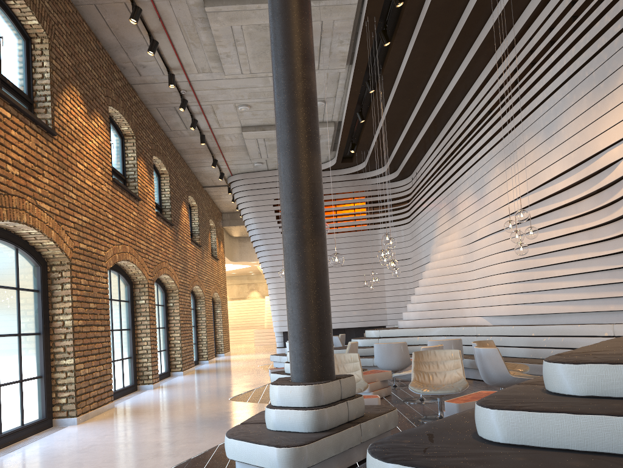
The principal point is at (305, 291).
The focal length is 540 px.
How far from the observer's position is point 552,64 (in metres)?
7.00

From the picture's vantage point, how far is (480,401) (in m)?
2.80

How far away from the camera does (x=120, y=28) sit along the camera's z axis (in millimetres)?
8748

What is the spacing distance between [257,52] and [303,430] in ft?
25.1

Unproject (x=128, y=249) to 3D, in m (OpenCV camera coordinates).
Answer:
(-3.28, -0.79, 9.97)

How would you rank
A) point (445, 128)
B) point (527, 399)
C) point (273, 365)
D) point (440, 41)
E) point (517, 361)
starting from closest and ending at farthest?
point (527, 399)
point (517, 361)
point (440, 41)
point (445, 128)
point (273, 365)

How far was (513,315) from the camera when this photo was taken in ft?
31.9

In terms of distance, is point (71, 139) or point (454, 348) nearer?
point (71, 139)

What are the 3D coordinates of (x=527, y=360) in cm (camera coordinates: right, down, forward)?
(347, 106, 836)

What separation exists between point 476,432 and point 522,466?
66 cm

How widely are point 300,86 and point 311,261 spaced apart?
146 centimetres

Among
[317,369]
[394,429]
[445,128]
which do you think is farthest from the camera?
[445,128]

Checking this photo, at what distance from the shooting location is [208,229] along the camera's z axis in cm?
1951

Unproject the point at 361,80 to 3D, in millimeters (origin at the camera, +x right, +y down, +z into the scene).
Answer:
(1134, -4252, 10777)

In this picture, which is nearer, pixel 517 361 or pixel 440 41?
pixel 517 361

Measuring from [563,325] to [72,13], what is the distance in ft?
28.3

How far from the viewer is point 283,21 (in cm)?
449

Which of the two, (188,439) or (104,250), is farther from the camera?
(104,250)

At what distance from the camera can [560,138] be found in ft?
22.4

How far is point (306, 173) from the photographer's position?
442 cm

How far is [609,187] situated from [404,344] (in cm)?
384

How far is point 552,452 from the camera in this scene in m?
2.38

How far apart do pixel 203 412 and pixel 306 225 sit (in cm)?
421
